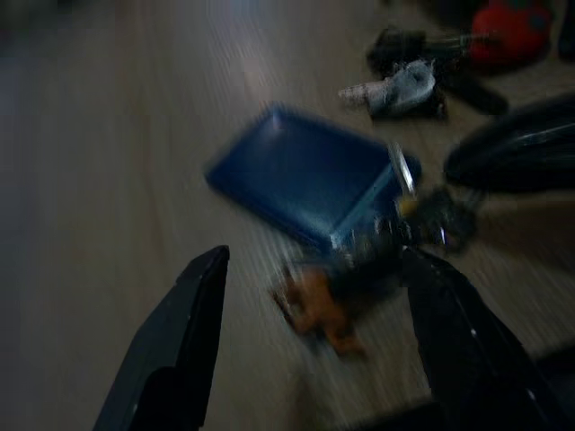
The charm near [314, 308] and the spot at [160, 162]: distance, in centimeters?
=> 15.6
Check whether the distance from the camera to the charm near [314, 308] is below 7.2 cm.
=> no
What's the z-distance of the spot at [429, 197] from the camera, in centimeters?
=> 17.5
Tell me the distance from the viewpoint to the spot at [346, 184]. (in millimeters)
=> 193
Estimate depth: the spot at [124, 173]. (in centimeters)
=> 25.0
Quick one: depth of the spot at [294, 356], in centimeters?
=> 15.8
